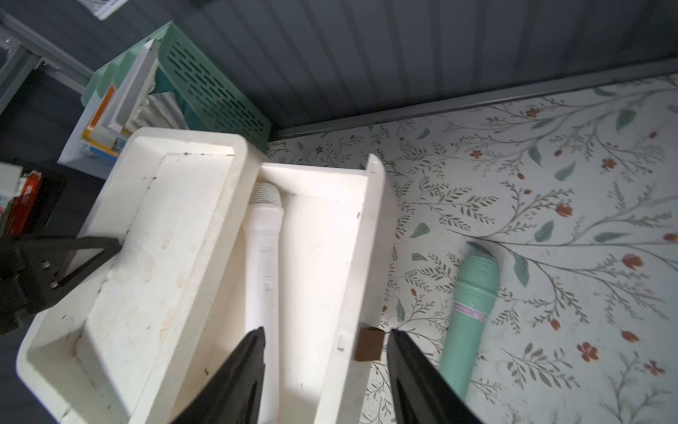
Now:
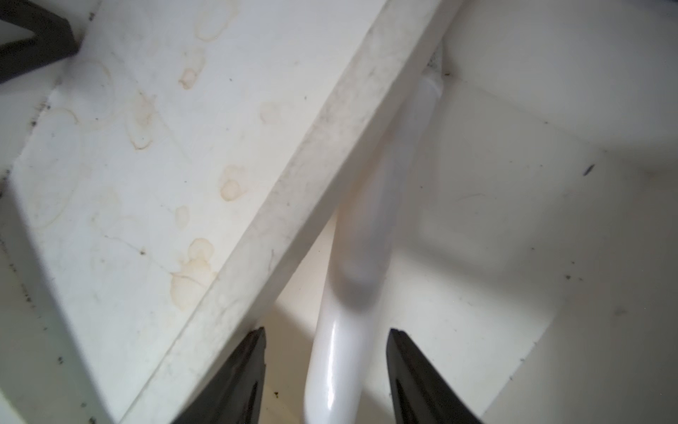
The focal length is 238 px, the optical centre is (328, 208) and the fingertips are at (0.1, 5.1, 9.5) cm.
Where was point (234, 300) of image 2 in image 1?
[178, 324]
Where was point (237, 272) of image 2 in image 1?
[180, 313]
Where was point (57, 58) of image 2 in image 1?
[112, 255]
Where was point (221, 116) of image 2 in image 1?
[176, 255]
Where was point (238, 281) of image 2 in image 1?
[179, 316]
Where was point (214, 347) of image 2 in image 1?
[173, 346]
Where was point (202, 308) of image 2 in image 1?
[167, 335]
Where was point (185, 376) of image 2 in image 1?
[163, 365]
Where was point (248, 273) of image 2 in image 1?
[183, 310]
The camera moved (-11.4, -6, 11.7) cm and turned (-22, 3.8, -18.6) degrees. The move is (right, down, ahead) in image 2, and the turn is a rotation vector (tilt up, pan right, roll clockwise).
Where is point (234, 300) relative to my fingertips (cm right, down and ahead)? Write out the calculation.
In image 1: (178, 324)
Lens distortion: small, but non-square pixels can throw off triangulation
Depth ~ 8.0 cm
Right of the camera ~ -3.2 cm
Down from the camera ~ 2.9 cm
Offset = (right, down, depth) - fingertips = (-3.2, 2.9, 8.0) - (0.1, 5.1, 9.5) = (-3.3, -2.2, -1.5) cm
Between the fingers? no
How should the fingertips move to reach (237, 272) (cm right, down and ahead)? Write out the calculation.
In image 1: (180, 313)
Lens distortion: small, but non-square pixels can throw off triangulation
Depth ~ 8.1 cm
Right of the camera ~ -3.1 cm
Down from the camera ~ 2.0 cm
Offset = (right, down, depth) - fingertips = (-3.1, 2.0, 8.1) - (0.1, 5.1, 9.5) = (-3.2, -3.1, -1.4) cm
Between the fingers? no
